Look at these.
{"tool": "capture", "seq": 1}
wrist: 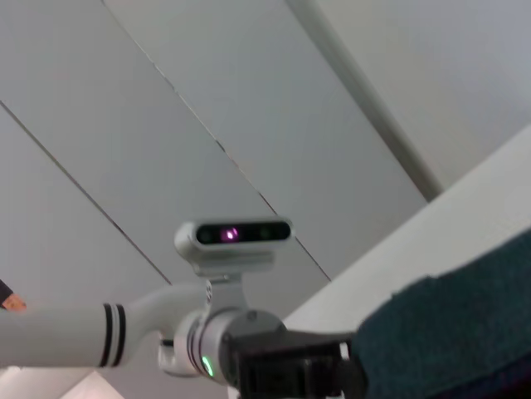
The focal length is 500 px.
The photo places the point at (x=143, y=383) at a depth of 1.47 meters.
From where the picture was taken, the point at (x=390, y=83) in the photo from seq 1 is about 1.12 meters away.
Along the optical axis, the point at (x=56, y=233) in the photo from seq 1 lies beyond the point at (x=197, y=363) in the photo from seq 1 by 0.96 meters.
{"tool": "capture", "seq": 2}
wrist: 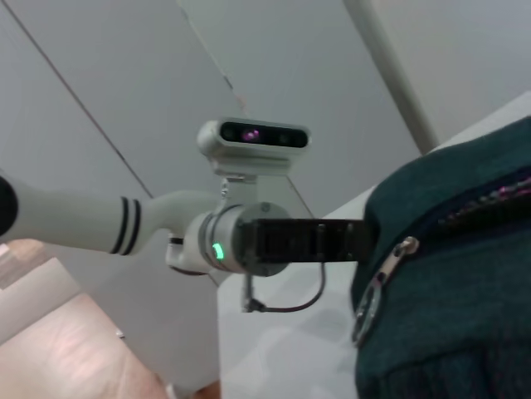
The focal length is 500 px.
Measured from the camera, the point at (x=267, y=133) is 0.36 meters away.
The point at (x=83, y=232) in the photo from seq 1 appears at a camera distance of 1.32 meters.
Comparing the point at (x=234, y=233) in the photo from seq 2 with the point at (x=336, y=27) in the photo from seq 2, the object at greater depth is the point at (x=336, y=27) in the photo from seq 2.
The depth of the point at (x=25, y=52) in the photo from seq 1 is 1.21 meters.
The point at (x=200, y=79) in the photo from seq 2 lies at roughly 1.29 meters from the camera.
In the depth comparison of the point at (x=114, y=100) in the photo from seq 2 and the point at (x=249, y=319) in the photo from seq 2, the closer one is the point at (x=249, y=319) in the photo from seq 2.
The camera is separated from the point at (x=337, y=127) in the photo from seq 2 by 1.34 meters.
